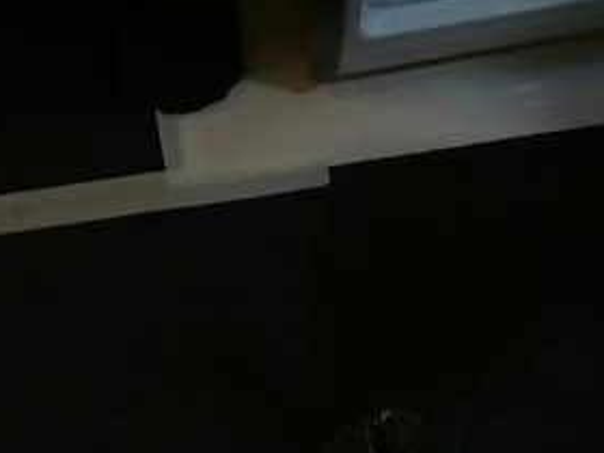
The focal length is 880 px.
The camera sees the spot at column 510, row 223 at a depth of 63 centimeters.
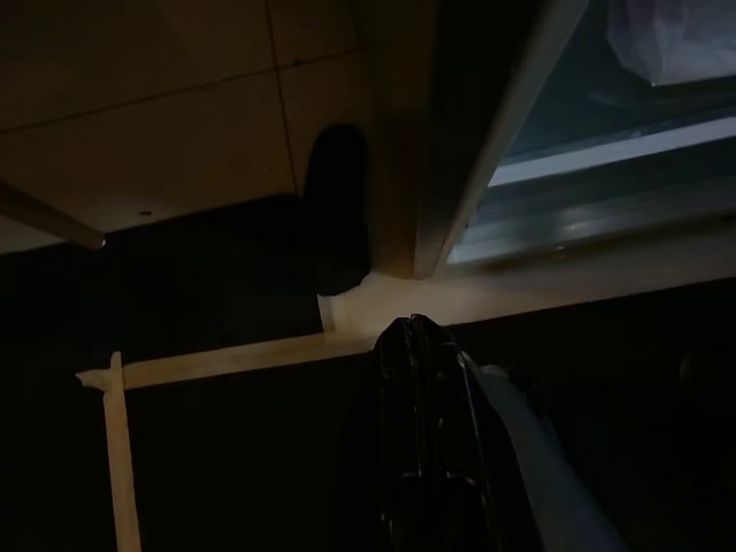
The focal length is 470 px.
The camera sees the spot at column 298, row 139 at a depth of 57 centimeters.
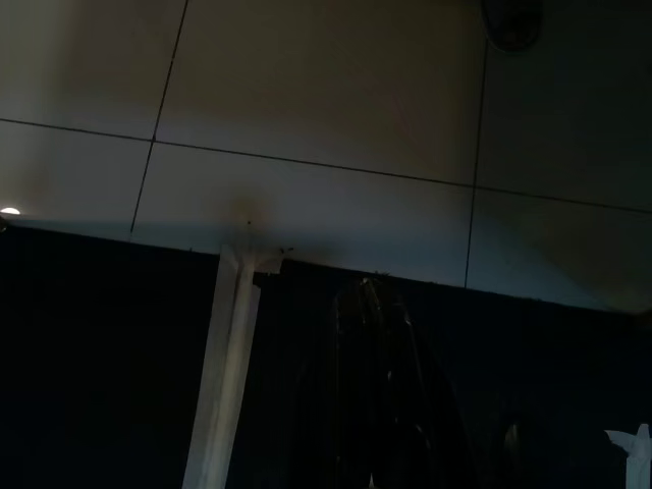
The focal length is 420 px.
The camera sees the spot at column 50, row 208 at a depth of 62 centimeters.
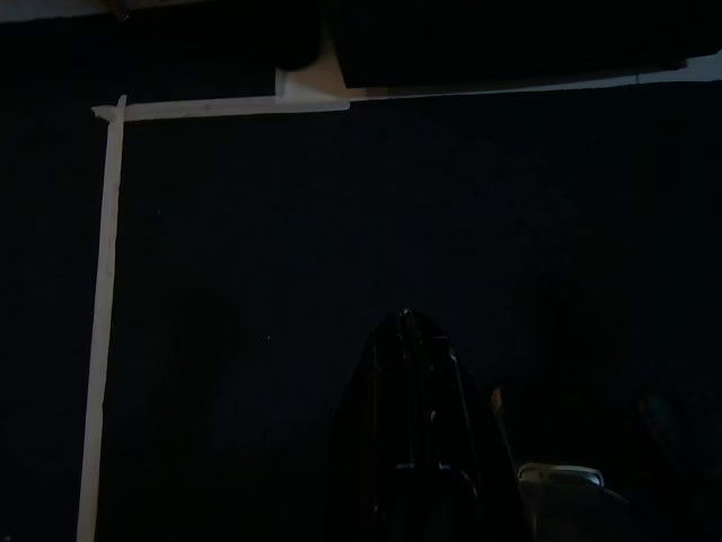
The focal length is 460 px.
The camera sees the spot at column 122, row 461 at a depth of 65 centimeters.
